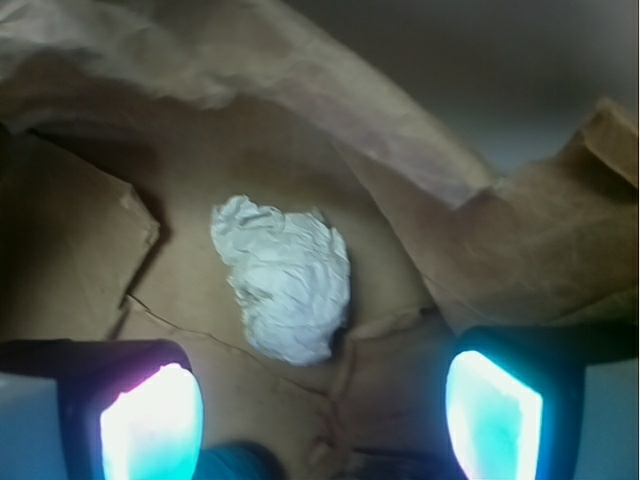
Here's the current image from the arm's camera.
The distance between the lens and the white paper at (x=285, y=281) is 10 cm.
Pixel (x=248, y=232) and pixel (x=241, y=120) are 6 cm apart.
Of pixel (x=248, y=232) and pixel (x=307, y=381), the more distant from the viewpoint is pixel (x=307, y=381).
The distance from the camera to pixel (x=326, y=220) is 14 cm.
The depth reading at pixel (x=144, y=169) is 16 cm.
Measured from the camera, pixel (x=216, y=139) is 15 cm away.
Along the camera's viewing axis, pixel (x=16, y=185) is 16 cm out.
